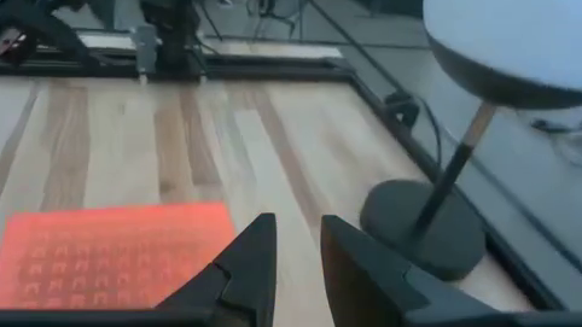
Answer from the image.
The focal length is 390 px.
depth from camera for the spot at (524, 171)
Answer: 256.5cm from the camera.
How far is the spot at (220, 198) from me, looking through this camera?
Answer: The camera is 49.9cm from the spot at (220, 198).
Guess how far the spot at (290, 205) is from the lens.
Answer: Somewhere near 51.7cm.
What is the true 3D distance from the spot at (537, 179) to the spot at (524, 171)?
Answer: About 8.2cm.
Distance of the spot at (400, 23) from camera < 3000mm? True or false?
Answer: false
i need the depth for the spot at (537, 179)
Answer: About 253.3cm.
